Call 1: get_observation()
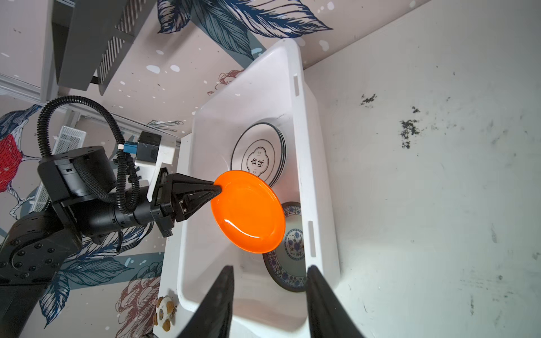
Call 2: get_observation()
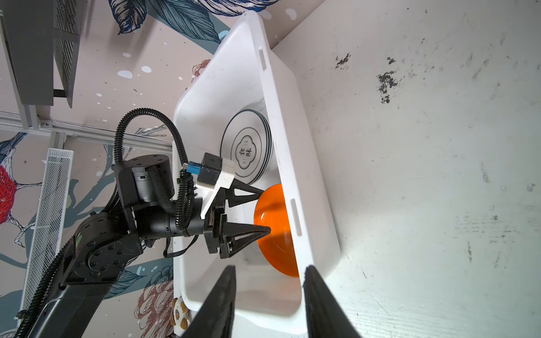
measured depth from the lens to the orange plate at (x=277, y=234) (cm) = 37.8
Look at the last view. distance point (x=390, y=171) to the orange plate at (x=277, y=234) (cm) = 22.6
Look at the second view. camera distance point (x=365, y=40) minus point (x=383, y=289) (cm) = 4.8
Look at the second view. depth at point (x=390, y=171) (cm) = 27.7
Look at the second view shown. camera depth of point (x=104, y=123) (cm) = 69.4
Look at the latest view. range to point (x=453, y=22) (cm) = 24.4
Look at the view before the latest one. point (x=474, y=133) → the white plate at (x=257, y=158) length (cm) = 39.3
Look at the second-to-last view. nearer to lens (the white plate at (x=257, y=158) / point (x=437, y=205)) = point (x=437, y=205)
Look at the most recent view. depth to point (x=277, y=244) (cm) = 37.3
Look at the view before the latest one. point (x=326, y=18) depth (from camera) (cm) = 38.5
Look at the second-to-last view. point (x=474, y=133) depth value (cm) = 26.1
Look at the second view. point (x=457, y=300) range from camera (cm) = 22.0
